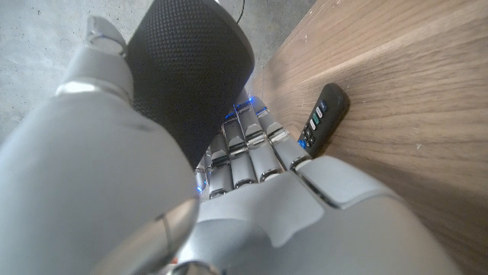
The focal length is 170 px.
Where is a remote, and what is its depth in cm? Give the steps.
Position in the image: (331, 106)
Edges: (311, 114), (336, 126)
Span in pixels = sqrt((336 - 311)^2 + (126 - 114)^2) = 28 px
Physical span ≈ 3.5 cm
Distance = focal length * physical span / span in pixels = 170 * 3.5 / 28 = 21.2 cm
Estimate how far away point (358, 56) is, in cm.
18.0
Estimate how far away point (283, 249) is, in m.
0.05
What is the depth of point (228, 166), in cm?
10.3
